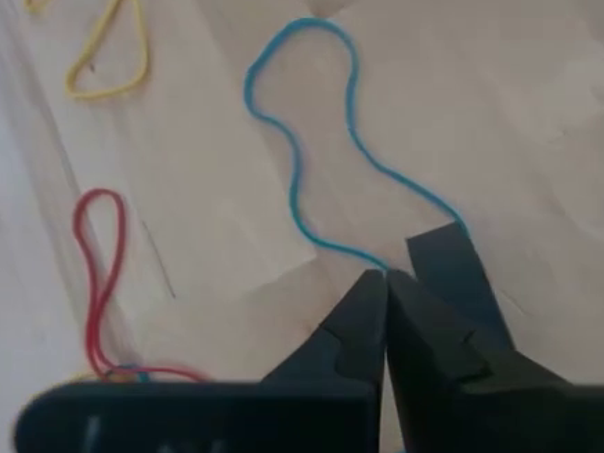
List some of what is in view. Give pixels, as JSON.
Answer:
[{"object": "blue rubber band", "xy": [296, 148]}]

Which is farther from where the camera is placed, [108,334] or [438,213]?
[108,334]

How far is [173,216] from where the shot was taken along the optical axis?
211mm

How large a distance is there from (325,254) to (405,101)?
0.073 meters

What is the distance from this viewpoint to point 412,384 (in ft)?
0.270

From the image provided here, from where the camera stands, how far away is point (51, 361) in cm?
21.9

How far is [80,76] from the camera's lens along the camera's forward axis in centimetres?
23.9

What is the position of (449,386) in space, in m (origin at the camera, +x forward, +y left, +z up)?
(0.062, -0.021, -0.023)

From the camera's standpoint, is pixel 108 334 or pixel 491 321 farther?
pixel 108 334

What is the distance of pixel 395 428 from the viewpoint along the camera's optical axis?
0.169m

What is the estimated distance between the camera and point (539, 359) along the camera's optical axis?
0.518ft

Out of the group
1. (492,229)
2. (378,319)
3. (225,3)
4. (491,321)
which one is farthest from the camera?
(225,3)

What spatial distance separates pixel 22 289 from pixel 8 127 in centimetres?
8.6

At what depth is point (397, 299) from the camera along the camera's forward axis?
0.296ft

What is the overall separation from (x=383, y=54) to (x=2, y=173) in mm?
202

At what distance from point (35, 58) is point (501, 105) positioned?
0.780ft

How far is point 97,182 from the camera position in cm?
22.6

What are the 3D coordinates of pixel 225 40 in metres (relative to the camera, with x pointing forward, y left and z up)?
(0.217, 0.036, 0.089)
